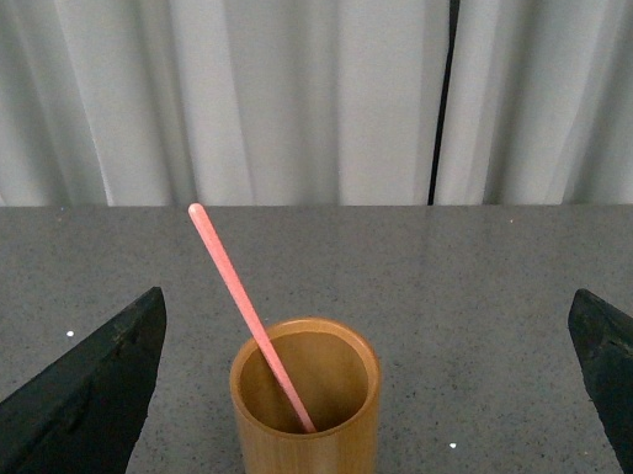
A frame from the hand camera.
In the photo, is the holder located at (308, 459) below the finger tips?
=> Yes.
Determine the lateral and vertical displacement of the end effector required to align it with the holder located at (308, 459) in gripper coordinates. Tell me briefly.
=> Move 1.3 cm left and 16.6 cm down.
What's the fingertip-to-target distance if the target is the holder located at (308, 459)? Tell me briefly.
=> Estimated at 17.9 cm.
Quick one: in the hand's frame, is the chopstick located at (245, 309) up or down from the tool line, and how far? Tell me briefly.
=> It's 12.7 cm down.
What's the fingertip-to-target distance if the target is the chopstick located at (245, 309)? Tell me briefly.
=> Estimated at 18.9 cm.
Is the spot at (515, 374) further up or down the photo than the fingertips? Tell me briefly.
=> In the photo, the spot at (515, 374) appears further down.
